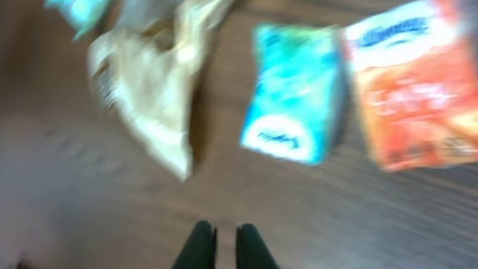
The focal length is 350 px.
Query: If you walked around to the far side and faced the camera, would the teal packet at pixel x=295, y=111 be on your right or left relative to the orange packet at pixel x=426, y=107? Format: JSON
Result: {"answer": "right"}
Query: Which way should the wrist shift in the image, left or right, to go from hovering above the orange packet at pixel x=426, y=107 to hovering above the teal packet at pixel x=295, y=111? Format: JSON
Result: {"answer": "left"}
